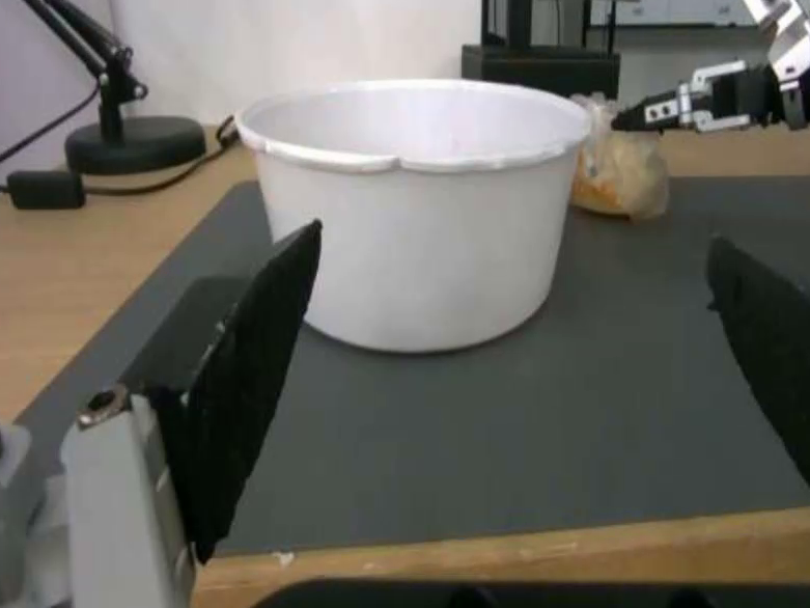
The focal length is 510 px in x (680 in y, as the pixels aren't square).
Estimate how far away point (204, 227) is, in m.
0.427
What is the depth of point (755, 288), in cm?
10.7
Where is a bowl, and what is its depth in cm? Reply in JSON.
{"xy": [423, 199], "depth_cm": 24.5}
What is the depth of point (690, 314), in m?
0.326
